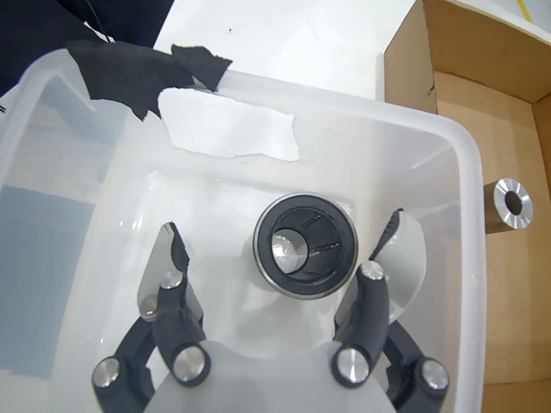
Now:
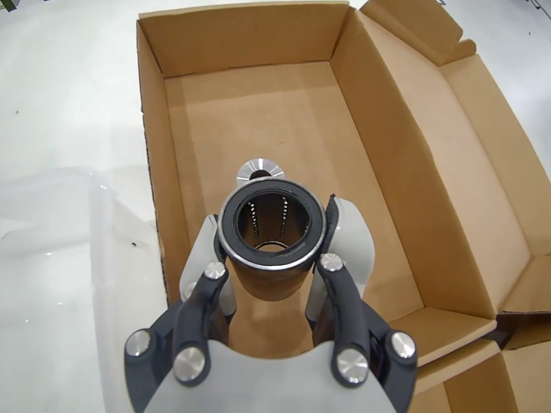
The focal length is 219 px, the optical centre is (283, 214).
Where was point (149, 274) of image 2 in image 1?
hidden
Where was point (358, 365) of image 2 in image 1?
on the gripper
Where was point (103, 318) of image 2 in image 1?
[471, 304]
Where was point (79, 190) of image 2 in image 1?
[405, 147]
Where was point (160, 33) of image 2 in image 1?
[428, 16]
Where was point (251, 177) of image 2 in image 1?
[503, 196]
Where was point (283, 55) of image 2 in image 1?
[503, 82]
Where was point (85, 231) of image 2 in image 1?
[286, 181]
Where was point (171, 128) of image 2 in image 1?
hidden
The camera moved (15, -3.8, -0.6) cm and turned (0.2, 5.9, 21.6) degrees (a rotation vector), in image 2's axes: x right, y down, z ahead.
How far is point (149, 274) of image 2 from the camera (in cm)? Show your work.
Same point in image 1: hidden, so can't triangulate
Depth ≈ 18.5 cm
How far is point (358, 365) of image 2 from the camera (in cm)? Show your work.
Same point in image 1: it moves with the camera, so can't triangulate
Depth ≈ 5.6 cm
